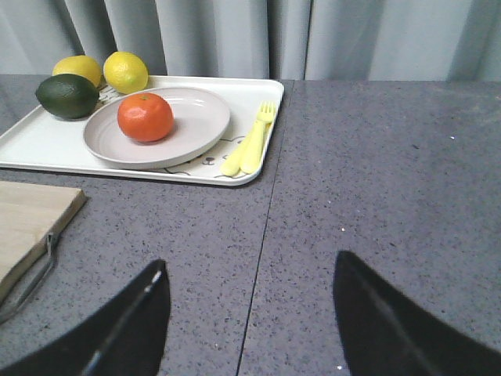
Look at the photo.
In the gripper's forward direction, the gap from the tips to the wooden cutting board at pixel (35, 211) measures 27.6 cm.
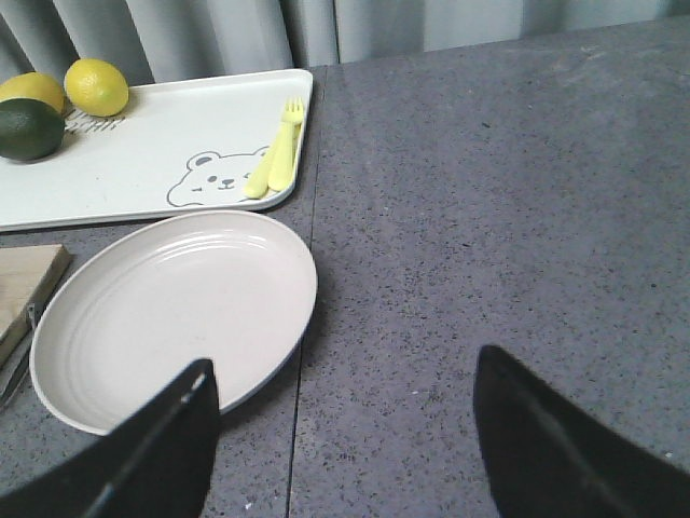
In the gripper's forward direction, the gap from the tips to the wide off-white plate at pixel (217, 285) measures 27.7 cm.
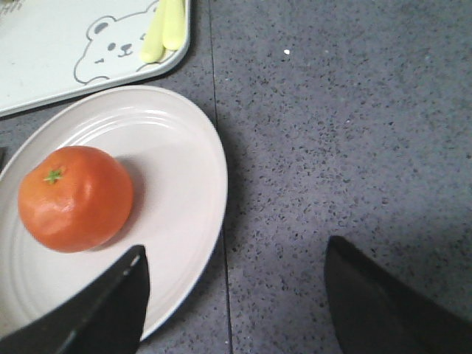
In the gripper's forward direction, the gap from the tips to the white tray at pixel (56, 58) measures 30.1 cm.
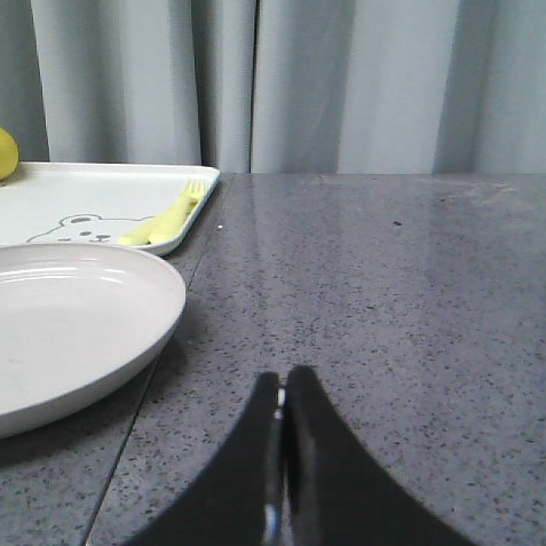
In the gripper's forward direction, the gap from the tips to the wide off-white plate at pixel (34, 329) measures 19.8 cm.
